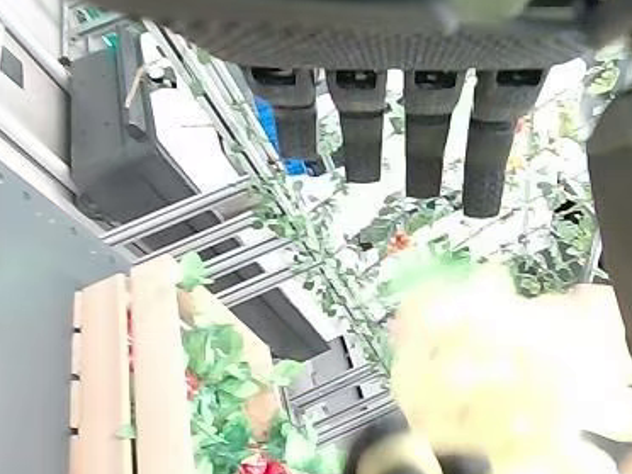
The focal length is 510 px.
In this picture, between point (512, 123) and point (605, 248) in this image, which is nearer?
point (605, 248)

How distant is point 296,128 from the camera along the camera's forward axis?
15.1 cm

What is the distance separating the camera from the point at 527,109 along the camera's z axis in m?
0.119

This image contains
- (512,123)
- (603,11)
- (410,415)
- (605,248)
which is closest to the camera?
(603,11)

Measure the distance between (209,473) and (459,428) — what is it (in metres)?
0.611

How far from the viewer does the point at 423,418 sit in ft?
0.598

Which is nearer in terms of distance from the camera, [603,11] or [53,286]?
[603,11]

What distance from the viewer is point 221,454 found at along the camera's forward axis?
735 millimetres

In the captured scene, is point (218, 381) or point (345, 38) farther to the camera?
point (218, 381)

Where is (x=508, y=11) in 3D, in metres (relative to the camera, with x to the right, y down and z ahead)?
(0.023, -0.027, 0.058)

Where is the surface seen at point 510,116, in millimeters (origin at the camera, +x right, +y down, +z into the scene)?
(50, -31, 125)

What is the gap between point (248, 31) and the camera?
0.068 meters

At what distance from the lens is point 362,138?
153 millimetres

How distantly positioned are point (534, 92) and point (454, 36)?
0.054 metres

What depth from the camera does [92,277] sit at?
31.53 inches

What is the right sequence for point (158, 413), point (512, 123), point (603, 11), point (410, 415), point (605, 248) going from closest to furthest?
point (603, 11) → point (605, 248) → point (512, 123) → point (410, 415) → point (158, 413)

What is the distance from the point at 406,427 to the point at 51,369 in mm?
609

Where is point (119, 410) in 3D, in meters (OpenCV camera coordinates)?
(-0.220, 0.196, 0.629)

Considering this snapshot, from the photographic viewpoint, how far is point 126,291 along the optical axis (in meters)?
0.727

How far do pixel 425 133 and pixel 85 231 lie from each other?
780mm

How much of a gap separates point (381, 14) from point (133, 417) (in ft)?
2.112

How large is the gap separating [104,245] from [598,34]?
88.7 centimetres

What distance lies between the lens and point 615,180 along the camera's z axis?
0.070 metres
